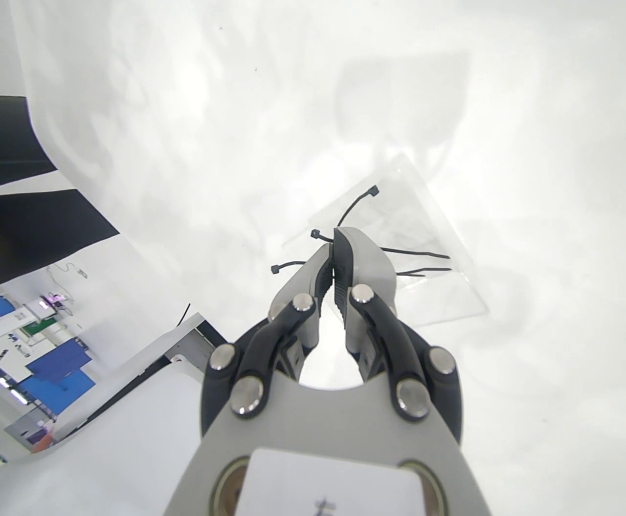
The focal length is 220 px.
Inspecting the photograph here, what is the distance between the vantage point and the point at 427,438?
0.05m

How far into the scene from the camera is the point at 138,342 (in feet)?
8.21

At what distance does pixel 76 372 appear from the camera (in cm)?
325.3

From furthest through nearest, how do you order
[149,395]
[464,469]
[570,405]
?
[149,395]
[570,405]
[464,469]

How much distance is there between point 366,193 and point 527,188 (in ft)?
0.29

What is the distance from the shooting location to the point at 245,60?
0.14 metres

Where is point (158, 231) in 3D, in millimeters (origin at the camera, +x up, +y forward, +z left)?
(12, 274, 219)

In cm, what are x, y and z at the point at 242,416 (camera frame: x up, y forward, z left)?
(-4.2, 5.2, 2.2)

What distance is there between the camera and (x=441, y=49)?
0.347 feet

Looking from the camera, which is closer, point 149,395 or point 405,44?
point 405,44

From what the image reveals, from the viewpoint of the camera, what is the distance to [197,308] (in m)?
0.32

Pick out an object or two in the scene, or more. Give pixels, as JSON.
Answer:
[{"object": "thin black strand", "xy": [183, 313]}, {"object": "clear plastic sheet", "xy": [442, 220]}]

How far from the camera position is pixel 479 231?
134 mm

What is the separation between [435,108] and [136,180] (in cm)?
30.6

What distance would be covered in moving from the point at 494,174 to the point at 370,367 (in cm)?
11.8

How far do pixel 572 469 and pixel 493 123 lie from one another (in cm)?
29.7

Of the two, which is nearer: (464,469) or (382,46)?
(464,469)

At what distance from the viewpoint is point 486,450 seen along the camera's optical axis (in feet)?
0.71
